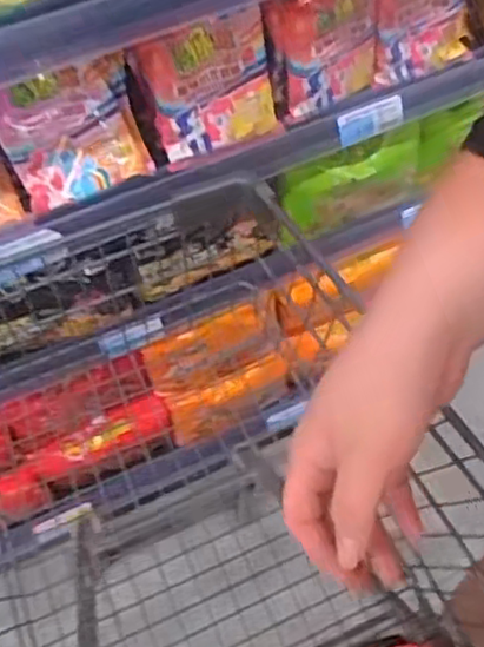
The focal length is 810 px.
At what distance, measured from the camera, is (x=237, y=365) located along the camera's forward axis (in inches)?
45.45

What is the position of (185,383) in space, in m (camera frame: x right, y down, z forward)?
(-0.078, 0.082, 1.123)

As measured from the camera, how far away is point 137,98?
819mm

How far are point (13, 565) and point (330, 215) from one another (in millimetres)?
706

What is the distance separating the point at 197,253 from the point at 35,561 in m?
0.595

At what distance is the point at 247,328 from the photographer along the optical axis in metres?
1.073

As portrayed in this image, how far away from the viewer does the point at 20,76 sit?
61.9cm

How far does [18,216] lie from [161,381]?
1.222 feet

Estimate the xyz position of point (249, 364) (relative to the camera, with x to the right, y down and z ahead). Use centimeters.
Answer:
(1.0, 5.8, 116.3)

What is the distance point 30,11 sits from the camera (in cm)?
59.3

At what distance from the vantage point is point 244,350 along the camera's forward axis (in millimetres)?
1133

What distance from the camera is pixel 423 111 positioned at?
0.885 metres

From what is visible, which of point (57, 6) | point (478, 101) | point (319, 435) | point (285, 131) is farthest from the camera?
point (478, 101)

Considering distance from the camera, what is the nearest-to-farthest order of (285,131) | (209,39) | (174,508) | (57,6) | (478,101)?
(57,6), (209,39), (285,131), (478,101), (174,508)

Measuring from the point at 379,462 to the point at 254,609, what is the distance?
0.498 m

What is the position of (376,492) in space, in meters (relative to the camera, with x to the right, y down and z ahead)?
(0.067, 0.084, 0.406)

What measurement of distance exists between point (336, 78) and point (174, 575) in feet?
1.780

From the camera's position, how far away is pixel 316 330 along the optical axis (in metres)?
1.167

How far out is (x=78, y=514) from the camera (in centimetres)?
117.5

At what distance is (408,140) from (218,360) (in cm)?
39.0

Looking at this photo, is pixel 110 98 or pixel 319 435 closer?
pixel 319 435

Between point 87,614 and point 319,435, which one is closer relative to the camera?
point 319,435

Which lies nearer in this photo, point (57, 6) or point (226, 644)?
point (57, 6)
